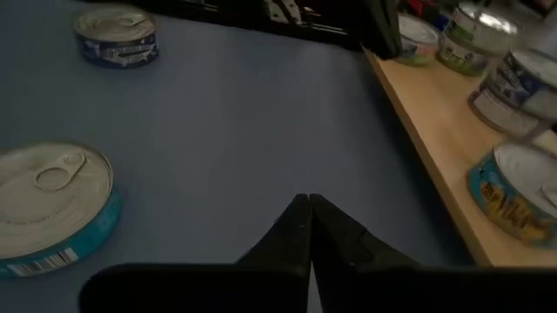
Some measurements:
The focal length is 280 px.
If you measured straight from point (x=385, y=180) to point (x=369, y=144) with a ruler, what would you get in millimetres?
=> 49
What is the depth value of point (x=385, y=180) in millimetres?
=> 286
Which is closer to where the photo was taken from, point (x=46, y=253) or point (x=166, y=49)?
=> point (x=46, y=253)
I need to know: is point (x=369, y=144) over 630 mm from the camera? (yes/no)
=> no
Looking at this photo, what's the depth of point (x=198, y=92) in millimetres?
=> 314
